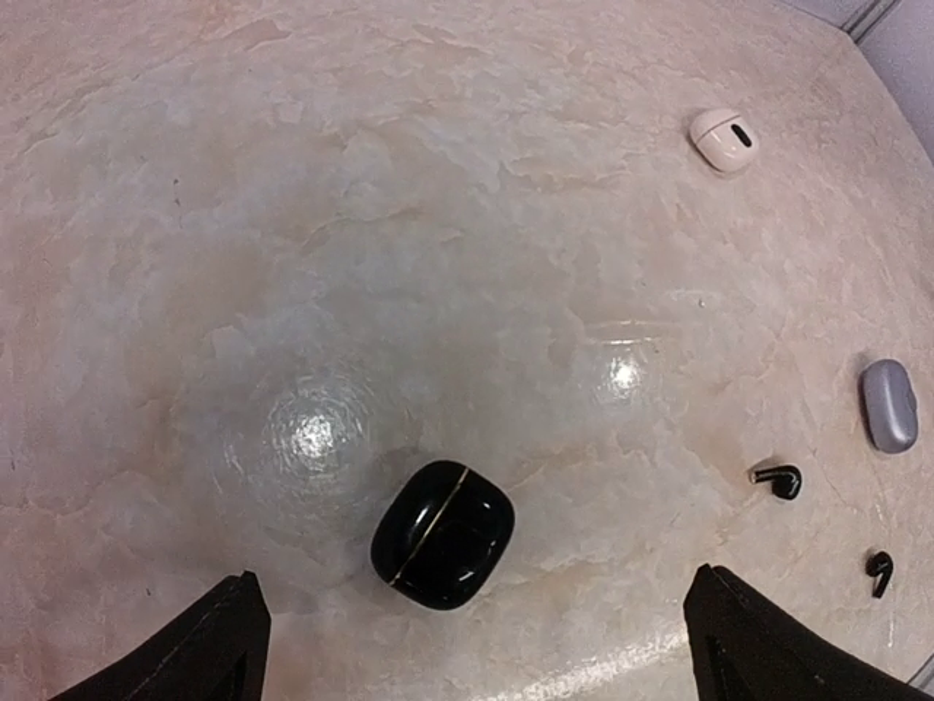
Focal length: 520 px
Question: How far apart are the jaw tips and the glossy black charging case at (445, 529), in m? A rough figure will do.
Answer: Approx. 0.08 metres.

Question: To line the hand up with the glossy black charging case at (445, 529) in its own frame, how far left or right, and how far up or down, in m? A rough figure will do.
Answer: 0.01 metres left, then 0.05 metres down.

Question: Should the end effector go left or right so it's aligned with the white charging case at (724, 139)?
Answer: Right.

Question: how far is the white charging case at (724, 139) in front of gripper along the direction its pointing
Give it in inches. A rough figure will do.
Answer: Approx. 10 inches.

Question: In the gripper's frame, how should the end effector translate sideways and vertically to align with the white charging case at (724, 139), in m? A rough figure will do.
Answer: 0.17 metres right, then 0.08 metres up.

